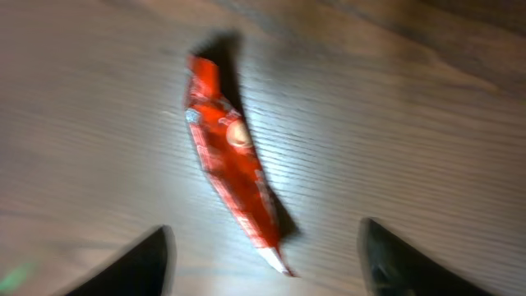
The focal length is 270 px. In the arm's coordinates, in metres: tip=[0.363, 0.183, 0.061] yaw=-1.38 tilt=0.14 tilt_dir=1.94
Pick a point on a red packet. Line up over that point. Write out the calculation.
Red packet: at (231, 164)
Going straight down, the gripper lands at: (278, 152)
Offset right in the image: about -0.025 m
Offset up in the image: about -0.001 m
Image right, in the arm's axes = (cos(yaw), sin(yaw)) = (cos(-1.38), sin(-1.38)) = (0.190, -0.982)
Image up, in the arm's axes = (-sin(yaw), cos(yaw)) = (0.982, 0.190)
Move = offset right * image right + offset up * image up = -0.025 * (0.190, -0.982) + (-0.001) * (0.982, 0.190) = (-0.006, 0.024) m
Goal = tip + move = (0.363, 0.183) + (-0.006, 0.024) = (0.357, 0.207) m
Length of the move = sqrt((-0.006)^2 + 0.024^2) = 0.025 m
Lined up to begin with (within 0.02 m)? 0.025 >= 0.02, so no
